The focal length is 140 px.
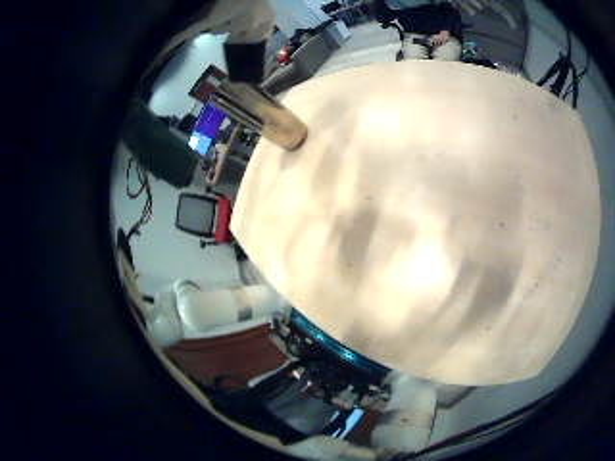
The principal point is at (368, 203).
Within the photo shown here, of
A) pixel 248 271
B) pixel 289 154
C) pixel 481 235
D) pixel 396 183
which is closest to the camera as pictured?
pixel 481 235

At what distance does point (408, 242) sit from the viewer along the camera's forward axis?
0.749ft

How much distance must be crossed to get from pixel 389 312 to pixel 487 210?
9.33 inches

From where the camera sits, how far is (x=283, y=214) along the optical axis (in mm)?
352

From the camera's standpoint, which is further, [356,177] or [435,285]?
[356,177]

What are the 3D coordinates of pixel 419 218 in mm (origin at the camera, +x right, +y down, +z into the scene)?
(84, 25, 231)

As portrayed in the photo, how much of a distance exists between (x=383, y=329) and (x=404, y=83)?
0.562m

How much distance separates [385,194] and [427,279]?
16.2 centimetres

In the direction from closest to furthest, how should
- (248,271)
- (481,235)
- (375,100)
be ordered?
1. (481,235)
2. (375,100)
3. (248,271)

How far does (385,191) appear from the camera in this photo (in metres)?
0.263

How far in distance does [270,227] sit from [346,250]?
0.874 feet

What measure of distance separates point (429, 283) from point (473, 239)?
99mm

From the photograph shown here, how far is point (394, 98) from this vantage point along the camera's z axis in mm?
307

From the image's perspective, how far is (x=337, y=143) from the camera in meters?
0.336

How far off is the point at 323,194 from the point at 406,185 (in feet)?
0.588

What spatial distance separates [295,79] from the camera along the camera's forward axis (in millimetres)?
2007

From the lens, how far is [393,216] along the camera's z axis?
24.8 centimetres

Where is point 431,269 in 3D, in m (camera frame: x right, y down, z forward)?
(0.099, 0.106, 0.205)

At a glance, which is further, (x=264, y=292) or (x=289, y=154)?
(x=289, y=154)

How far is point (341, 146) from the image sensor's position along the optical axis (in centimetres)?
32.8

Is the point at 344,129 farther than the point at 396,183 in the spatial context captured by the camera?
Yes

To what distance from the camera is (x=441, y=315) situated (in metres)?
0.179

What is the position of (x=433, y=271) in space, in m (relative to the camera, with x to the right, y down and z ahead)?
(0.102, 0.109, 0.203)
